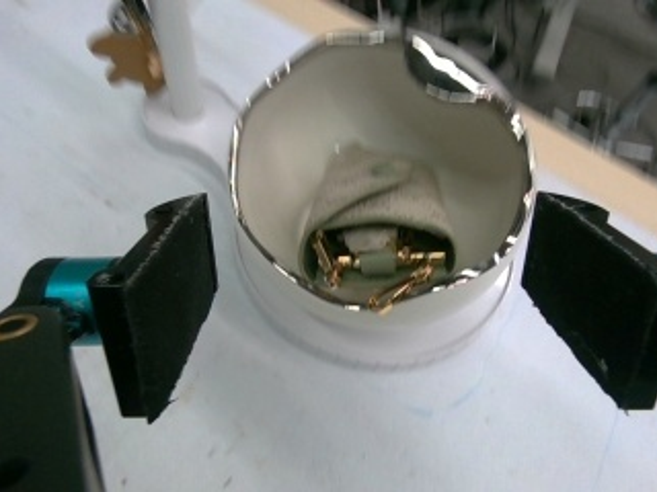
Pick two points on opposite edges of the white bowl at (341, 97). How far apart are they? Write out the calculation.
Actual span ≈ 15.5 cm
Edge pixels: (382, 33), (382, 363)
Apparent span = 363 - 33 = 330 px
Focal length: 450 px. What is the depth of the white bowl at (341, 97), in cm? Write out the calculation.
Depth = focal length * actual span / apparent span = 450 * 15.5 / 330 = 21.1 cm
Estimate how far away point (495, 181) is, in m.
0.185
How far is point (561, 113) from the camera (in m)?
1.275
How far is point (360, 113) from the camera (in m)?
0.223
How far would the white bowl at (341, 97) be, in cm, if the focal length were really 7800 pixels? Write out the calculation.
Depth = focal length * actual span / apparent span = 7800 * 15.5 / 330 = 366.4 cm
